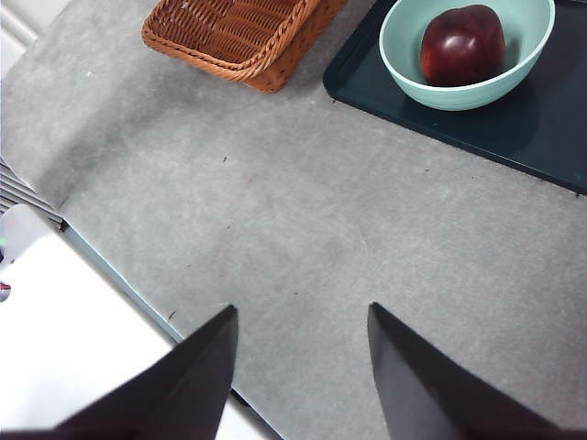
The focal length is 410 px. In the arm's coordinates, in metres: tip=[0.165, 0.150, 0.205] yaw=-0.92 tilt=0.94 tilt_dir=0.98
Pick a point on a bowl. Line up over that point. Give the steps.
Bowl: at (459, 92)
Spot straight below the gripper: (412, 388)
Error right in the picture ≈ 0.064 m
Error up in the picture ≈ 0.179 m
Picture right, in the arm's axes = (cos(yaw), sin(yaw)) = (cos(-0.92), sin(-0.92)) = (0.606, -0.796)
Picture up, in the arm's axes = (-sin(yaw), cos(yaw)) = (0.796, 0.606)
Move = error right * picture right + error up * picture up = 0.064 * (0.606, -0.796) + 0.179 * (0.796, 0.606) = (0.181, 0.058) m
Target = tip + move = (0.165, 0.150) + (0.181, 0.058) = (0.346, 0.208) m
Length of the move = sqrt(0.181^2 + 0.058^2) = 0.190 m
Lined up to begin with (within 0.02 m)? 0.190 >= 0.02, so no
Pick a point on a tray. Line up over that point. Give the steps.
Tray: at (514, 128)
Spot straight below the gripper: (412, 388)
Error right in the picture ≈ 0.100 m
Error up in the picture ≈ 0.179 m
Picture right, in the arm's axes = (cos(yaw), sin(yaw)) = (cos(-0.92), sin(-0.92)) = (0.606, -0.796)
Picture up, in the arm's axes = (-sin(yaw), cos(yaw)) = (0.796, 0.606)
Move = error right * picture right + error up * picture up = 0.100 * (0.606, -0.796) + 0.179 * (0.796, 0.606) = (0.203, 0.029) m
Target = tip + move = (0.165, 0.150) + (0.203, 0.029) = (0.368, 0.179) m
Length of the move = sqrt(0.203^2 + 0.029^2) = 0.205 m
Lined up to begin with (within 0.02 m)? 0.205 >= 0.02, so no
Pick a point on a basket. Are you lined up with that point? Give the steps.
Basket: at (243, 38)
Spot straight below the gripper: (412, 388)
Error right in the picture ≈ -0.137 m
Error up in the picture ≈ 0.371 m
Picture right, in the arm's axes = (cos(yaw), sin(yaw)) = (cos(-0.92), sin(-0.92)) = (0.606, -0.796)
Picture up, in the arm's axes = (-sin(yaw), cos(yaw)) = (0.796, 0.606)
Move = error right * picture right + error up * picture up = -0.137 * (0.606, -0.796) + 0.371 * (0.796, 0.606) = (0.212, 0.334) m
Target = tip + move = (0.165, 0.150) + (0.212, 0.334) = (0.377, 0.484) m
Length of the move = sqrt(0.212^2 + 0.334^2) = 0.396 m
Lined up (within 0.02 m)? 0.396 >= 0.02, so no
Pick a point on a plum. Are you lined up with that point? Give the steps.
Plum: at (463, 44)
Spot straight below the gripper: (412, 388)
Error right in the picture ≈ 0.074 m
Error up in the picture ≈ 0.216 m
Picture right, in the arm's axes = (cos(yaw), sin(yaw)) = (cos(-0.92), sin(-0.92)) = (0.606, -0.796)
Picture up, in the arm's axes = (-sin(yaw), cos(yaw)) = (0.796, 0.606)
Move = error right * picture right + error up * picture up = 0.074 * (0.606, -0.796) + 0.216 * (0.796, 0.606) = (0.217, 0.072) m
Target = tip + move = (0.165, 0.150) + (0.217, 0.072) = (0.382, 0.222) m
Length of the move = sqrt(0.217^2 + 0.072^2) = 0.229 m
Lined up (within 0.02 m)? 0.229 >= 0.02, so no
